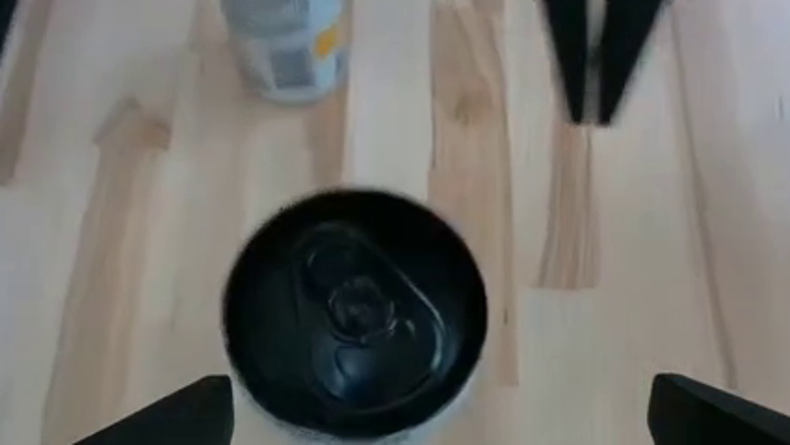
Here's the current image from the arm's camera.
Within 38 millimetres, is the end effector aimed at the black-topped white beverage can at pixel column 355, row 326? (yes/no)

yes

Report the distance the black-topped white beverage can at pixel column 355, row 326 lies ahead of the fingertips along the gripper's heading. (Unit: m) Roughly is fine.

Around 0.02 metres forward.

